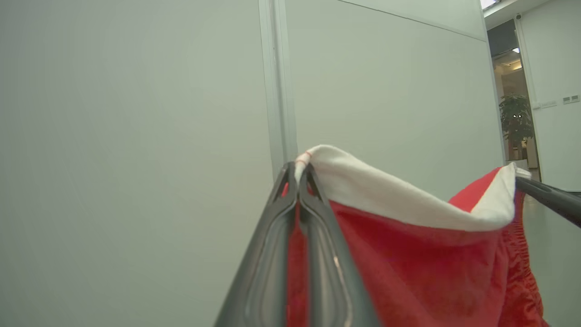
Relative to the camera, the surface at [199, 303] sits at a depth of 42.6 centimeters.
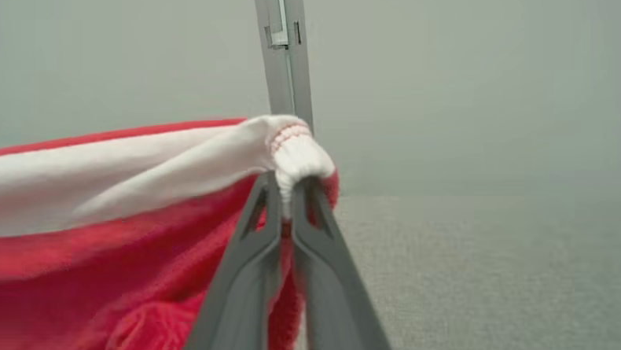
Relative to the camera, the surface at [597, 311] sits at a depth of 27.1 centimeters.
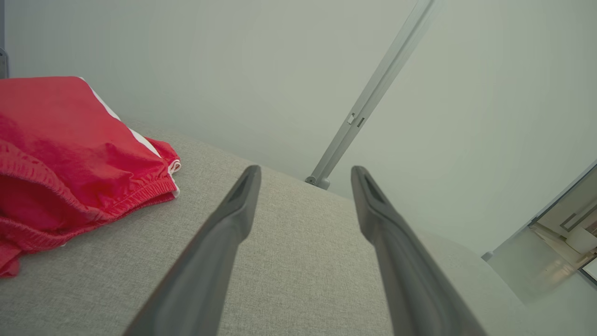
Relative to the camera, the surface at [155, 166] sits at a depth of 26.7 centimeters.
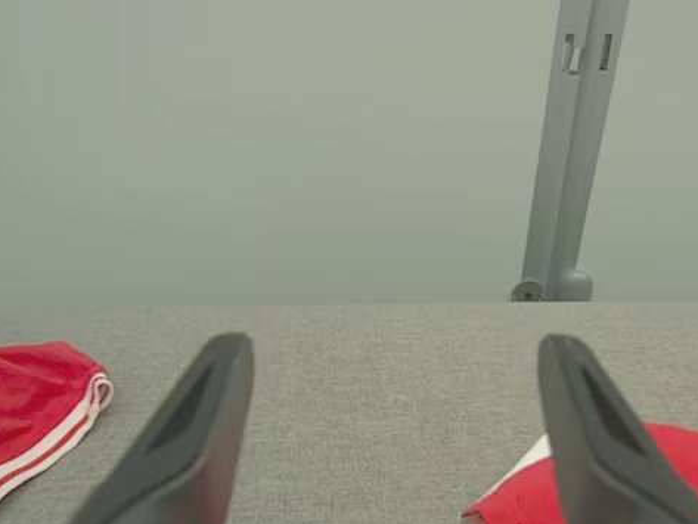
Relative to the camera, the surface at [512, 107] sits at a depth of 73.2 centimeters.
